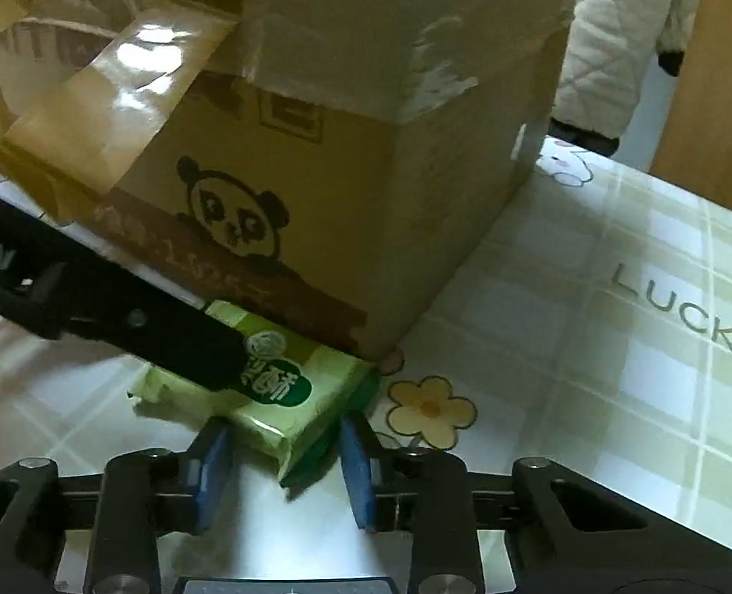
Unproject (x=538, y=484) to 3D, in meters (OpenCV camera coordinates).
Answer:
(0.030, 0.031, 0.086)

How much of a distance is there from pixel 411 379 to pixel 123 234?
0.450 feet

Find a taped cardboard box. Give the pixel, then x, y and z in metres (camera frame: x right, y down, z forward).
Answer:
(311,4), at (-0.010, -0.067, 0.113)

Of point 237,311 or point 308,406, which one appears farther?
point 237,311

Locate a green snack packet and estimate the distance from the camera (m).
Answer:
(289, 403), 0.157 m

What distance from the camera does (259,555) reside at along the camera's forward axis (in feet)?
0.477

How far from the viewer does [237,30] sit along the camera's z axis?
0.416 feet

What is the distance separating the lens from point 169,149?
171mm

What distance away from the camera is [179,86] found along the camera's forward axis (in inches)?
4.68

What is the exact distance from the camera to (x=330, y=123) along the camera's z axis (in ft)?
0.434

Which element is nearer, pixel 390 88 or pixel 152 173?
pixel 390 88

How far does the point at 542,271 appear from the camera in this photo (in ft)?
0.815

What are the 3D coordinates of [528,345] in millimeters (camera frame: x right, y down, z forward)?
(66, 19, 215)

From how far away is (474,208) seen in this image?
0.714ft

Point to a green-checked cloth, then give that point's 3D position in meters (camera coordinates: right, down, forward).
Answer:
(645, 373), at (0.118, 0.031, 0.208)

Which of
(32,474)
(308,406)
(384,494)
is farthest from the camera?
(308,406)

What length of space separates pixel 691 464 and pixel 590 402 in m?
0.050

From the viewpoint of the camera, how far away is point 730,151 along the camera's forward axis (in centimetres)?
42.4

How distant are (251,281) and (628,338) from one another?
161 mm

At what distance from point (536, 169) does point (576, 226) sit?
5.6cm
